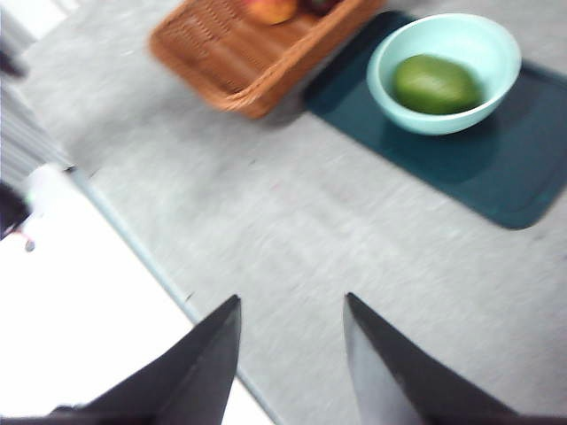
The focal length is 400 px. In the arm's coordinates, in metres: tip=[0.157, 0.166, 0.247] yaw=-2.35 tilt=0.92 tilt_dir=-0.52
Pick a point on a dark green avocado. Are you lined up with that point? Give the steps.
Dark green avocado: pixel (434, 83)
Going straight down, the gripper lands at: (378, 386)
Offset right in the image ≈ 0.078 m
Offset up in the image ≈ 0.237 m
Image right, in the arm's axes = (cos(yaw), sin(yaw)) = (cos(-2.35), sin(-2.35)) = (-0.703, -0.711)
Image up, in the arm's axes = (-sin(yaw), cos(yaw)) = (0.711, -0.703)
Move = offset right · image right + offset up · image up = 0.078 · (-0.703, -0.711) + 0.237 · (0.711, -0.703) = (0.114, -0.222) m
Goal = tip + move = (0.157, 0.166) + (0.114, -0.222) = (0.271, -0.056) m
Distance to move = √(0.114² + (-0.222)²) = 0.250 m
Lined up (within 0.02 m)? 0.250 ≥ 0.02, so no
